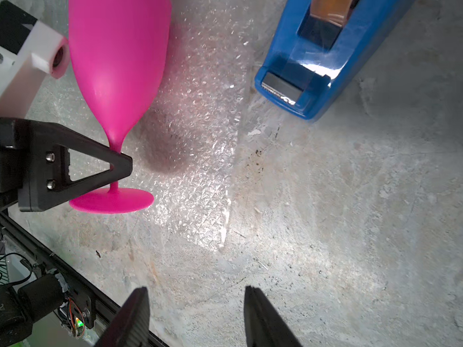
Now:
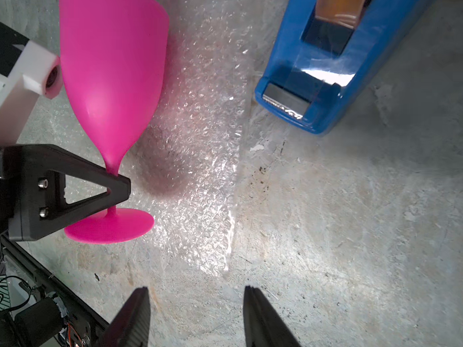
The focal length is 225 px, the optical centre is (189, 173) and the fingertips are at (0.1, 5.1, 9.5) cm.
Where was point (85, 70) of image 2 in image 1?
[93, 51]
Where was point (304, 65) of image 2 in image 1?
[298, 58]
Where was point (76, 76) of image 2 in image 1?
[84, 56]
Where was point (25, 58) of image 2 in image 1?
[33, 37]
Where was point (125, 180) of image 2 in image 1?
[127, 157]
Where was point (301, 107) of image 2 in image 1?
[294, 94]
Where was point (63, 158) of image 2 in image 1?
[68, 134]
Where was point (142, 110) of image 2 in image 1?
[145, 92]
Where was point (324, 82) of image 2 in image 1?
[316, 73]
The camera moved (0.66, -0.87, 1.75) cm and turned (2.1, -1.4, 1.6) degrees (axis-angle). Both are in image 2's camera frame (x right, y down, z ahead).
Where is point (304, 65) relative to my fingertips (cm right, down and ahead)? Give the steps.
Same point in image 1: (298, 58)
Lens distortion: small
Without the rotation = (298, 58) rotated by (-2.1, 1.4, -1.6) degrees = (300, 64)
Parallax in x = 300 - 304 = -4 px, too small to triangulate
Depth by eye ≈ 12.2 cm
Right of the camera ≈ 6.2 cm
Down from the camera ≈ -5.5 cm
Offset = (right, down, depth) - fingertips = (6.2, -5.5, 12.2) - (0.1, 5.1, 9.5) = (6.1, -10.6, 2.7) cm
Would closing now pinch that exact spot? no
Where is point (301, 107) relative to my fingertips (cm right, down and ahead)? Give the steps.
Same point in image 1: (294, 94)
Lens distortion: small
Without the rotation = (294, 94) rotated by (-2.1, 1.4, -1.6) degrees = (297, 99)
Parallax in y = 99 - 107 = -8 px, too small to triangulate
Depth by eye ≈ 12.5 cm
Right of the camera ≈ 6.2 cm
Down from the camera ≈ -3.5 cm
Offset = (right, down, depth) - fingertips = (6.2, -3.5, 12.5) - (0.1, 5.1, 9.5) = (6.1, -8.6, 3.0) cm
Would closing now pinch that exact spot? no
